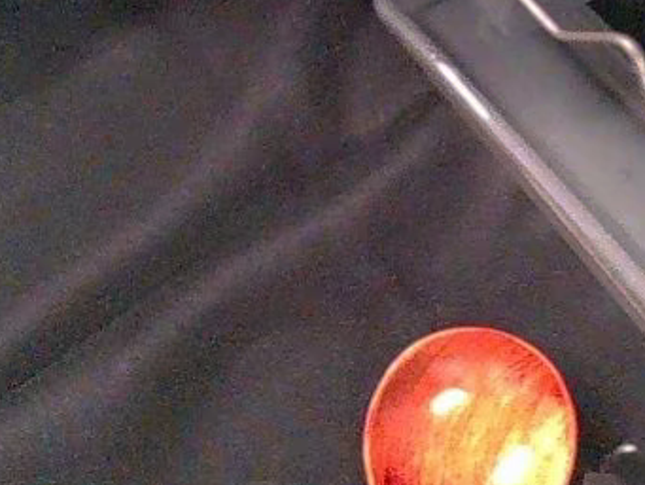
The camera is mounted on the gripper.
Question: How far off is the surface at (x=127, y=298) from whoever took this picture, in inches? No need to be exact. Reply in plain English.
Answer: The range from the camera to the surface at (x=127, y=298) is 11 in.

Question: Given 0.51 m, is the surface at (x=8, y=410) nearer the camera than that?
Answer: Yep.

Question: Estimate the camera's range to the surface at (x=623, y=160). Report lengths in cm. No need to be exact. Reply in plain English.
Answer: From the lens, the surface at (x=623, y=160) is about 27 cm away.

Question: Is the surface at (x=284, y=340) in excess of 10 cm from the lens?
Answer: Yep.

